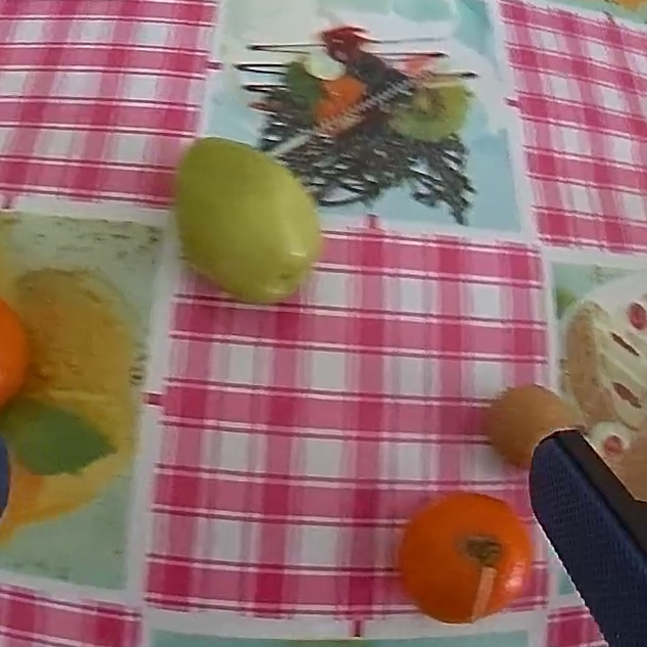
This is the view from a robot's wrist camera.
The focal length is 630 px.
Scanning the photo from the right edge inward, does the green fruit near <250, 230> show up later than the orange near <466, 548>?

Yes.

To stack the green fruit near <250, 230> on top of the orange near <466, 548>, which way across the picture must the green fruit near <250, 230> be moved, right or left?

Right.

